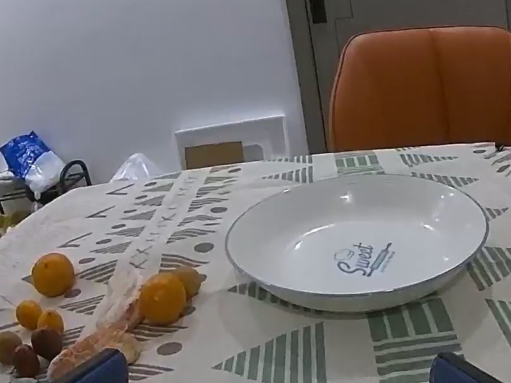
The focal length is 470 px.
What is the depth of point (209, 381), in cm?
27.1
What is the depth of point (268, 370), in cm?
27.4
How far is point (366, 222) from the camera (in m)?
0.412
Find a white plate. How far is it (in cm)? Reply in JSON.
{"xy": [453, 203], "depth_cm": 36.8}
